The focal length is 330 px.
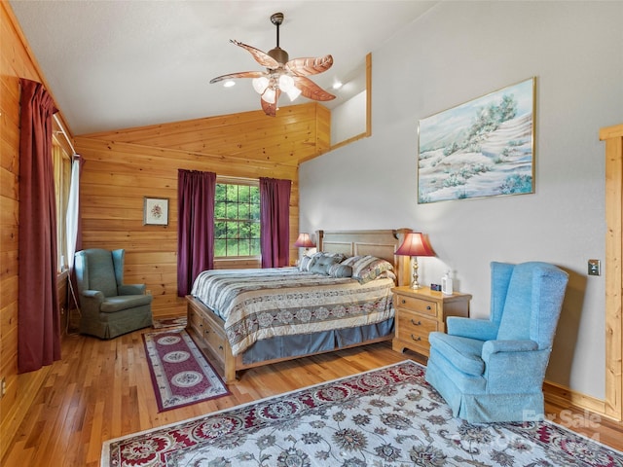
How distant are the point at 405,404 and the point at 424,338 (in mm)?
930

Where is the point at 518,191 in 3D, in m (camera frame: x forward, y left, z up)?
(2.83, -1.78, 0.37)

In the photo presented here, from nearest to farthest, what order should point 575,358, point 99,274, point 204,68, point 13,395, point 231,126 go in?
point 13,395 < point 575,358 < point 204,68 < point 99,274 < point 231,126

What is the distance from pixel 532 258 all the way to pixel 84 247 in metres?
5.32

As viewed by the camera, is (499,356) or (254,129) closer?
(499,356)

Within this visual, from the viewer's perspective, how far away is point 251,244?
231 inches

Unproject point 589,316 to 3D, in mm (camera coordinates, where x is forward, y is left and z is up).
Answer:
(2377, -2012, -603)

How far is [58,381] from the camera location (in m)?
2.76

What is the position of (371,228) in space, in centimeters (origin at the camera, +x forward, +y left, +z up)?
(455, -83, 7)

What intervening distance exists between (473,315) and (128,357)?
137 inches

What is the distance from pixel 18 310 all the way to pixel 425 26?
4632mm

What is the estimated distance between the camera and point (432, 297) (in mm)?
3125

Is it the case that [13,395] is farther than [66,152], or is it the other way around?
[66,152]

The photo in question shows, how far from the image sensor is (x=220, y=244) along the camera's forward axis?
5.56m

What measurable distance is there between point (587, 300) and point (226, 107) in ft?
16.3

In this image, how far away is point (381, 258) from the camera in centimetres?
423

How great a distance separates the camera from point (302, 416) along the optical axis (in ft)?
7.38

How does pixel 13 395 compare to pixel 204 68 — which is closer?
pixel 13 395

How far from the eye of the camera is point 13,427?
2018 mm

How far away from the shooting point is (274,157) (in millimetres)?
5996

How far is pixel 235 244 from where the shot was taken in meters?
5.70

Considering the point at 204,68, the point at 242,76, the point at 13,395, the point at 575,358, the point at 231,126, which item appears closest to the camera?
the point at 13,395

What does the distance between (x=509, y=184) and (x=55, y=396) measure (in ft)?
13.4
